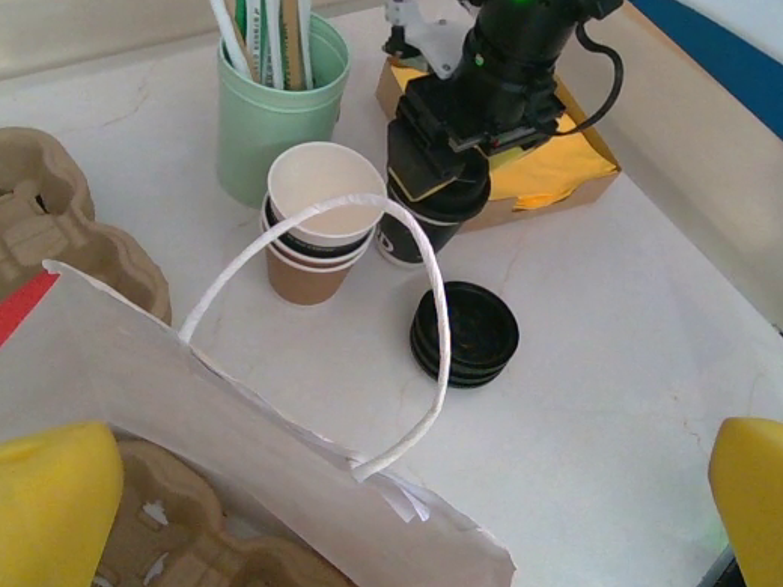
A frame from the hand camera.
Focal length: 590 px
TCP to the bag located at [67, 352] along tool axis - 13.9 cm
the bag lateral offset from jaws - left by 15.1 cm
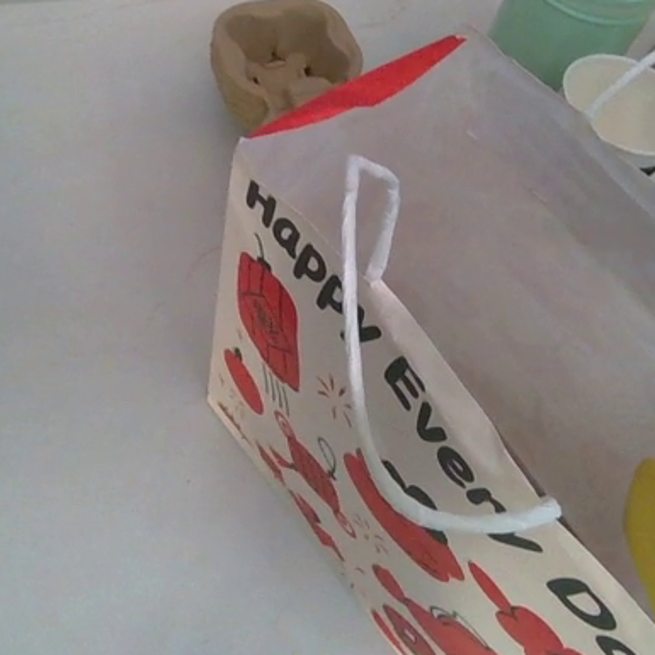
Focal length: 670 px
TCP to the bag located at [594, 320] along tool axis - 17.8 cm
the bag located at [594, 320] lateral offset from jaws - right by 13.3 cm
